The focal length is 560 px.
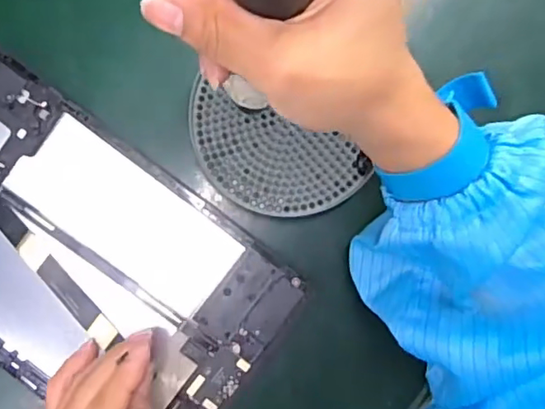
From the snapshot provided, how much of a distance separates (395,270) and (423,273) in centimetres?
1.5

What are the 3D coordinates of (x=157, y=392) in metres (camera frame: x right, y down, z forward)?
(-0.067, 0.111, 0.313)

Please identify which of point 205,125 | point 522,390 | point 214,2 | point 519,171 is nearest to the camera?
point 214,2

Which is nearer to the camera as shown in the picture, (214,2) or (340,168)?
(214,2)

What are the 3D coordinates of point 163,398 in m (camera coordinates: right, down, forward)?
(-0.064, 0.115, 0.313)

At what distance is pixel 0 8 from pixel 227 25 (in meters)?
0.225

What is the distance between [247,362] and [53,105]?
0.606 feet

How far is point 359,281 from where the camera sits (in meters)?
0.331

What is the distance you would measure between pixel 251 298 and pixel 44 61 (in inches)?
7.91

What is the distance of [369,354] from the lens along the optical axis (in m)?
0.354

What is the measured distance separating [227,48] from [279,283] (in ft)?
0.501

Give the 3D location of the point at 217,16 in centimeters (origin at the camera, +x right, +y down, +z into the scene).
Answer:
(-2.1, -6.6, 20.6)

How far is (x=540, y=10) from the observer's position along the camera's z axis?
1.217 feet

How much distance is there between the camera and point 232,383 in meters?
0.314

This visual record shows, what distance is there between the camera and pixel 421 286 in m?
0.318

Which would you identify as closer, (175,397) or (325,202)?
(175,397)

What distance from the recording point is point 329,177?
347 millimetres

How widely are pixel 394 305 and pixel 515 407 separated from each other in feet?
0.260

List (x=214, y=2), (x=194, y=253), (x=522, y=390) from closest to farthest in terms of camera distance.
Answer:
(x=214, y=2) < (x=522, y=390) < (x=194, y=253)

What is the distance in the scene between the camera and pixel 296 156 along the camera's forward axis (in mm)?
347

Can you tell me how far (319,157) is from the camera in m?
0.347

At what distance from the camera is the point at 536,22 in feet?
1.214

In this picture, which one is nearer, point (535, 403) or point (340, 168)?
point (535, 403)
